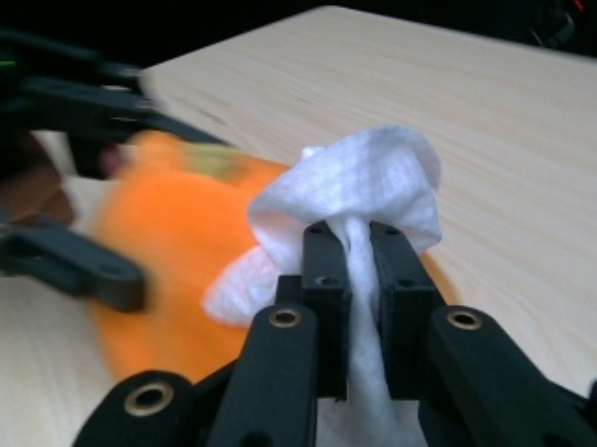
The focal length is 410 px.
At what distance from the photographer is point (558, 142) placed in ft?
1.025

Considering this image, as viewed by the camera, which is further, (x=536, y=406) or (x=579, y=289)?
(x=579, y=289)

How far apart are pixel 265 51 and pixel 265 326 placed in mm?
520

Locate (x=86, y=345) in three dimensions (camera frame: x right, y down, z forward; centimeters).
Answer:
(-11.4, 6.6, 22.0)

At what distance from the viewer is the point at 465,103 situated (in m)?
0.372

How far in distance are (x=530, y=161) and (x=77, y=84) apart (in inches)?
11.65

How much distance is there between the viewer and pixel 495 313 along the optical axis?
0.679 ft

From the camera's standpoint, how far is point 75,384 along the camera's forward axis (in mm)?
204

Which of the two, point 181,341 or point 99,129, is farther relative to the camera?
point 99,129

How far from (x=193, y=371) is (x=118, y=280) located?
3.0 centimetres

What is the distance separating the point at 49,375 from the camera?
0.209 metres

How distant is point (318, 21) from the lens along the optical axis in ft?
1.976

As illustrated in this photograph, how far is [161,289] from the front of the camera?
110 mm

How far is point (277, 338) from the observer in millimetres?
62

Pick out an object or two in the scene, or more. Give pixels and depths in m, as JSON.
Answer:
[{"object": "white wipe", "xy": [353, 190], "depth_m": 0.096}]

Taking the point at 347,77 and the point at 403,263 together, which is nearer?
the point at 403,263

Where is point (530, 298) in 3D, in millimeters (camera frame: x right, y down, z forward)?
(124, 40, 211)

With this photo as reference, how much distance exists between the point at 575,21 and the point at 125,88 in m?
1.805
